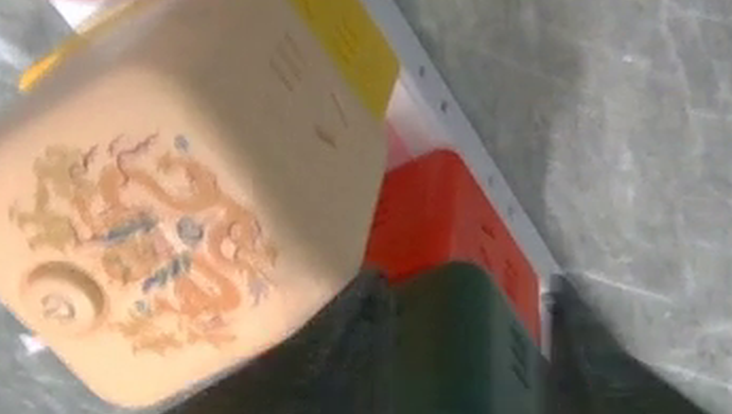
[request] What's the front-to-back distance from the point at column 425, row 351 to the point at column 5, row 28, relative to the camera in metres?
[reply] Roughly 0.116 meters
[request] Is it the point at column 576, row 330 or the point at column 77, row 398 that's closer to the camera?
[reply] The point at column 576, row 330
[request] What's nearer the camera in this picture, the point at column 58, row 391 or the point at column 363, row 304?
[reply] The point at column 363, row 304
